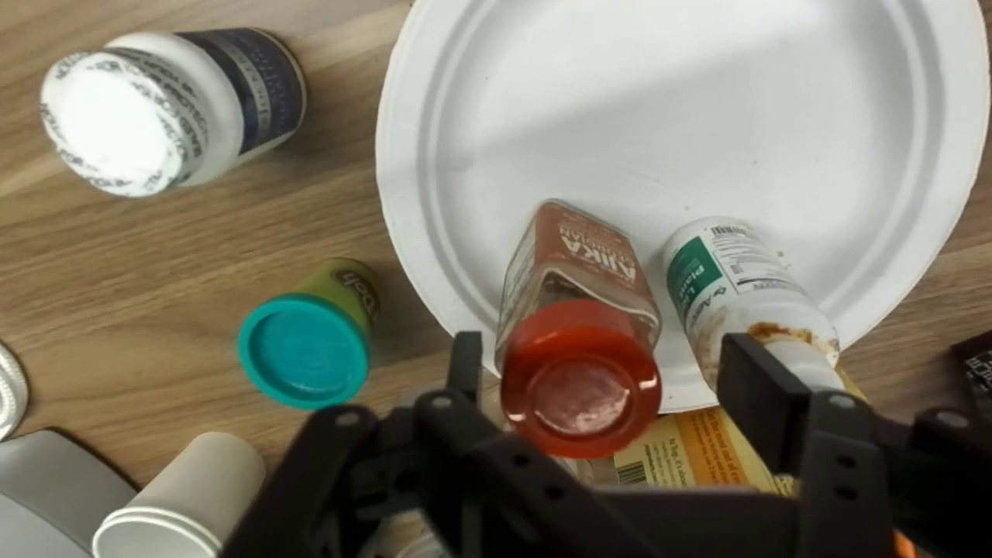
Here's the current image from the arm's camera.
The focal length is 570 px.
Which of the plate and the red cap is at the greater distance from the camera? plate
